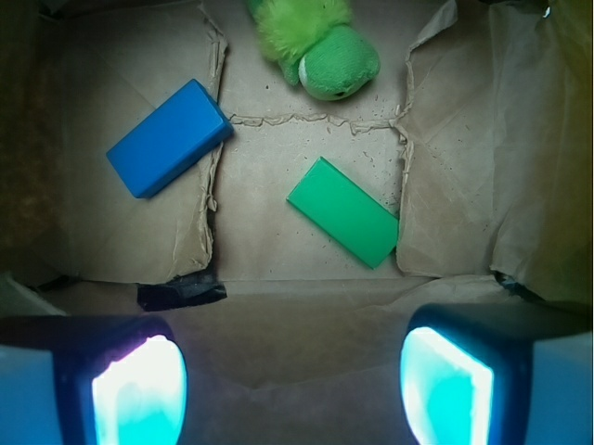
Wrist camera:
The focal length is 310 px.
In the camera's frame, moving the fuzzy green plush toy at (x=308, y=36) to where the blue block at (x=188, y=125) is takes 0.061 metres left, 0.037 metres down and 0.018 metres forward.
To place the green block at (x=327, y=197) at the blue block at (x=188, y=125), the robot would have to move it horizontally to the left in the image.
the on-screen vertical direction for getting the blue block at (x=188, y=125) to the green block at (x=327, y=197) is down
